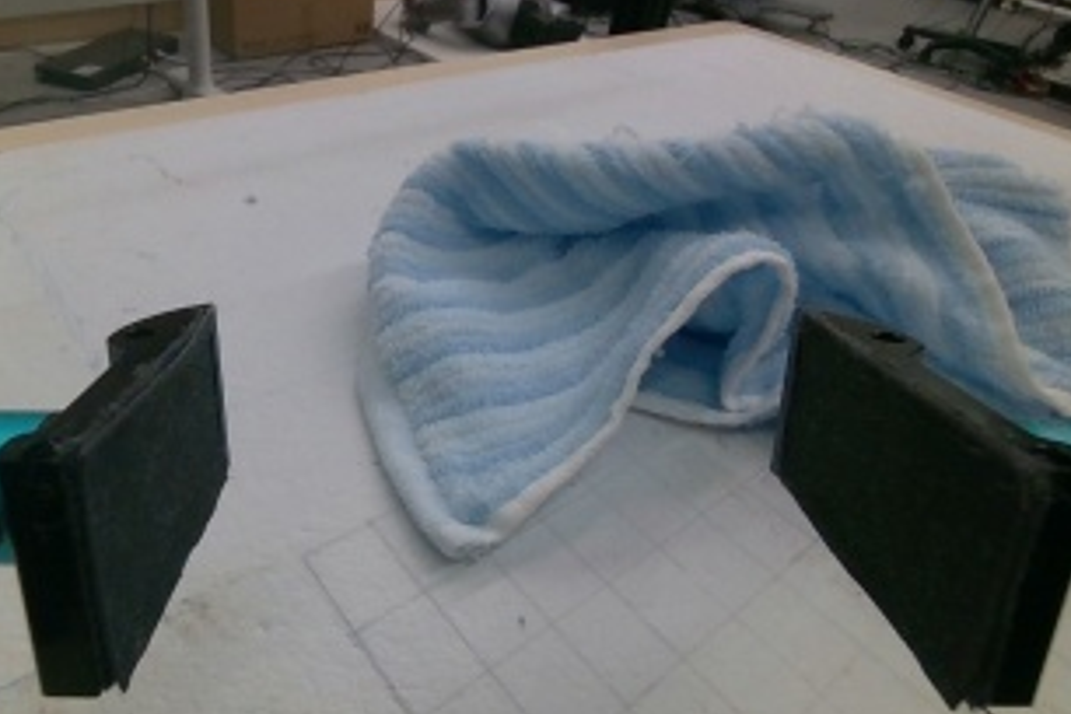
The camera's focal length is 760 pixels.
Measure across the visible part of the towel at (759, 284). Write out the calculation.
True size: about 24.0 cm
Opposite edges: (355, 374), (1069, 217)
Size in pixels = sqrt((1069 - 355)^2 + (374 - 217)^2) = 731 px
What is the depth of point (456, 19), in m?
2.55
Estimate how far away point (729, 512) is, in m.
0.21
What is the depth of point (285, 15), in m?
2.30
